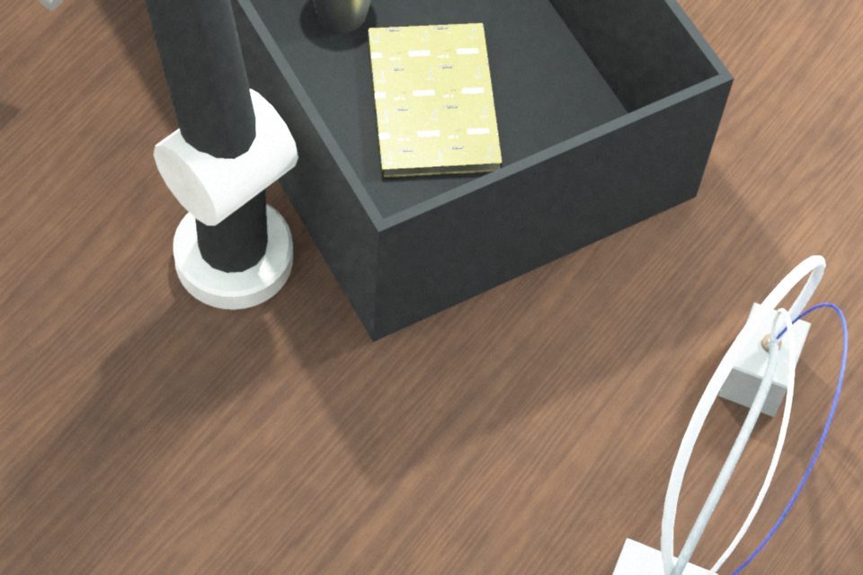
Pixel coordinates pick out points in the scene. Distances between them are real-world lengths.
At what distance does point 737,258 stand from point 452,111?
351 millimetres

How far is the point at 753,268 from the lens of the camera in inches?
79.79

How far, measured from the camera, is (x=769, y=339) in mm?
1899

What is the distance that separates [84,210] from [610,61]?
602mm

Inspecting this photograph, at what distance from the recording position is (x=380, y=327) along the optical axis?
1.939 meters

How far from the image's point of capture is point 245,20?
1897 millimetres

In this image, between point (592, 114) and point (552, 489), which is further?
point (592, 114)

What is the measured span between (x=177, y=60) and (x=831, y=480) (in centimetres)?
78.0

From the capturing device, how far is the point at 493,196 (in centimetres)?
182.5

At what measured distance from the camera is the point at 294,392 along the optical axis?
6.317 ft

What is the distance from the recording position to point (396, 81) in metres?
2.101

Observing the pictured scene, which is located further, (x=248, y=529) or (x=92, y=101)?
(x=92, y=101)

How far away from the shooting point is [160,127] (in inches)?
81.82

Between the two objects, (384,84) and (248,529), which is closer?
(248,529)

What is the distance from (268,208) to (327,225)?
9.0 centimetres

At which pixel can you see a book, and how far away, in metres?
(433, 101), 2.090 metres

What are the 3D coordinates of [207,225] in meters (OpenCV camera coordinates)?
(-0.224, -0.062, 1.882)

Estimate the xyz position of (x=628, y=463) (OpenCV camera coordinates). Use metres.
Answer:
(0.199, 0.178, 1.905)
